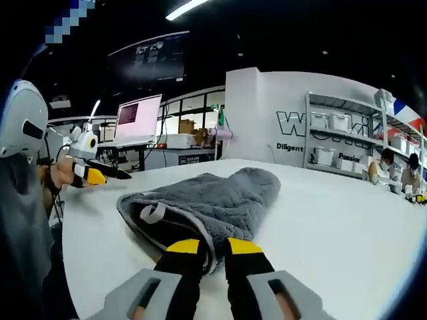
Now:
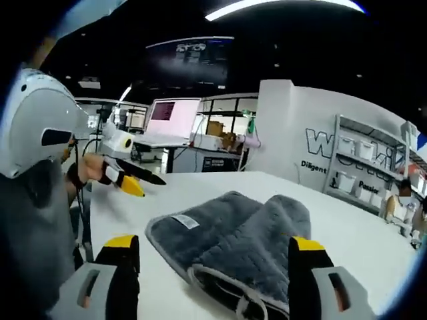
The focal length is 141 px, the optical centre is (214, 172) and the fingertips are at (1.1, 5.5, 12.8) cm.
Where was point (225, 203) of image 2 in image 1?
[193, 181]
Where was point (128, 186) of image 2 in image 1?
[92, 176]
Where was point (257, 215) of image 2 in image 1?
[220, 184]
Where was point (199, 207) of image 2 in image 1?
[167, 186]
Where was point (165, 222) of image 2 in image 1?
[134, 197]
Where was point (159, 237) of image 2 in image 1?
[127, 208]
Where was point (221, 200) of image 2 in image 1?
[190, 180]
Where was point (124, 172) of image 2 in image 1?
[89, 166]
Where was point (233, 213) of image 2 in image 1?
[199, 189]
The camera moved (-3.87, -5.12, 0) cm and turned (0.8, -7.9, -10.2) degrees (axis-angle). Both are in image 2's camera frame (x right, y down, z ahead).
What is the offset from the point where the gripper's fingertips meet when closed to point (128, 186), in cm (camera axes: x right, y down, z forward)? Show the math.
In image 1: (92, 176)
Lens distortion: too large to triangulate
Depth by eye ≈ 21.9 cm
Right of the camera ≈ -15.4 cm
Down from the camera ≈ 2.5 cm
Offset = (right, down, depth) - fingertips = (-15.4, 2.5, 21.9) - (1.1, 5.5, 12.8) = (-16.5, -3.0, 9.1) cm
Between the fingers? no
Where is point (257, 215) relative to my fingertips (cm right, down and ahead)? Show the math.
In image 1: (220, 184)
Lens distortion: too large to triangulate
Depth by eye ≈ 25.9 cm
Right of the camera ≈ 8.5 cm
Down from the camera ≈ 8.5 cm
Offset = (right, down, depth) - fingertips = (8.5, 8.5, 25.9) - (1.1, 5.5, 12.8) = (7.4, 3.0, 13.1) cm
Between the fingers? no
